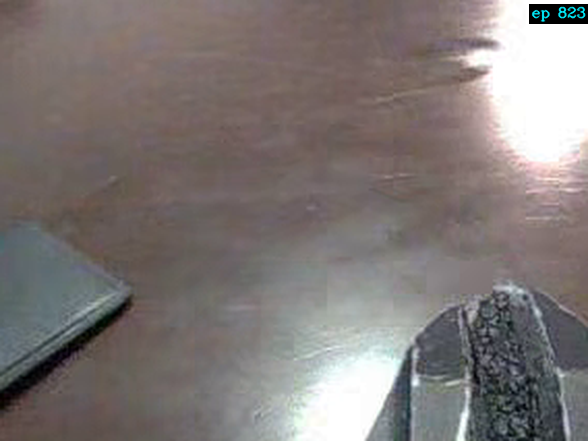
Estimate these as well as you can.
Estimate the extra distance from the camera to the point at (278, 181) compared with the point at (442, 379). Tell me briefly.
About 17.3 cm.
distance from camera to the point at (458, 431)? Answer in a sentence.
It's about 7.8 cm away.
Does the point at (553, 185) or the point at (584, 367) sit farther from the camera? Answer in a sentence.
The point at (553, 185) is farther.
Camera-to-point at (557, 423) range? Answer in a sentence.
The camera is 7.7 cm from the point at (557, 423).
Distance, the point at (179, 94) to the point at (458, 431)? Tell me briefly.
24.5 cm
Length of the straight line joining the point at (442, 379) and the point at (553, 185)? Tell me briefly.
About 16.2 cm, straight-line.
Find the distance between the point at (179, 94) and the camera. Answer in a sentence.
The depth is 30.8 cm.
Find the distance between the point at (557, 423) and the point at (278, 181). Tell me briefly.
Roughly 18.7 cm in a straight line.
